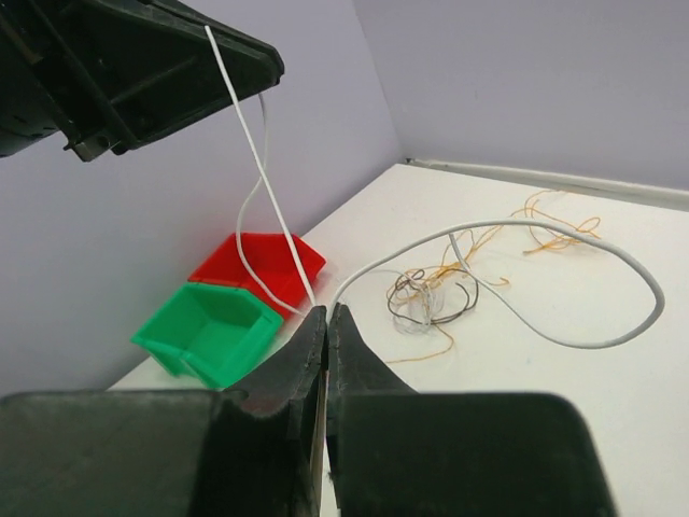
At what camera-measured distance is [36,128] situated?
0.231 meters

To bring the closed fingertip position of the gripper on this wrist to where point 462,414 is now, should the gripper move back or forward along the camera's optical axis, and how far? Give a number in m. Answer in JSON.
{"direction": "back", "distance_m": 0.116}

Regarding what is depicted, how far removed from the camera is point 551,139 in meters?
0.635

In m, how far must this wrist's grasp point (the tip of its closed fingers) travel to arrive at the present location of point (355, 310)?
0.443

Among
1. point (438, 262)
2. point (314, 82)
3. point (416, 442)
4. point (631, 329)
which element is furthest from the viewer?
point (314, 82)

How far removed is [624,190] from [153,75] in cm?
61.7

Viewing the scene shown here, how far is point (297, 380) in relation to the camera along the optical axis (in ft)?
0.272

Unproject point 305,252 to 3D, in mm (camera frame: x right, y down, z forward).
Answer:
(-63, -14, 654)

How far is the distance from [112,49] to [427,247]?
501 mm

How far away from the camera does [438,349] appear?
48.6cm

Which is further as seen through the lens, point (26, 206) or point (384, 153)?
point (384, 153)

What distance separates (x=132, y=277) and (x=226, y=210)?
181 mm

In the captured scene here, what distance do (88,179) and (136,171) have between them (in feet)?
0.205

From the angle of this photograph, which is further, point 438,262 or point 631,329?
point 438,262

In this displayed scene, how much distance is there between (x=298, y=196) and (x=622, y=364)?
0.577m

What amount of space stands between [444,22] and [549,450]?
72.8cm

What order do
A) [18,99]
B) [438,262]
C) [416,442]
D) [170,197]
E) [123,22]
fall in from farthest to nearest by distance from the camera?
[170,197] → [438,262] → [18,99] → [123,22] → [416,442]

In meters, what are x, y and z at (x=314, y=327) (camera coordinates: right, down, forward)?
(-0.009, 0.019, 0.120)

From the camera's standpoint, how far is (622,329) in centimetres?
42.0

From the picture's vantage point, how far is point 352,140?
834 millimetres

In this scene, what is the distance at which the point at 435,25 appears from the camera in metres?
0.655

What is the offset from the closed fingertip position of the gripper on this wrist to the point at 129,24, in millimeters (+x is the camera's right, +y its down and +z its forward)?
(-91, -125, 38)

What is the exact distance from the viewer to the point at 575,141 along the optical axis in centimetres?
60.9

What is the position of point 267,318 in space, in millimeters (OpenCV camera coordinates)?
(-107, 77, 578)

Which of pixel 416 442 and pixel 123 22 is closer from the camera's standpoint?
pixel 416 442

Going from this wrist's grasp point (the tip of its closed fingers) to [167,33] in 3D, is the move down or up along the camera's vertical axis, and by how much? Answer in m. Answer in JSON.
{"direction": "up", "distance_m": 0.121}

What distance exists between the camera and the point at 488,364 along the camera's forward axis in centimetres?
44.7
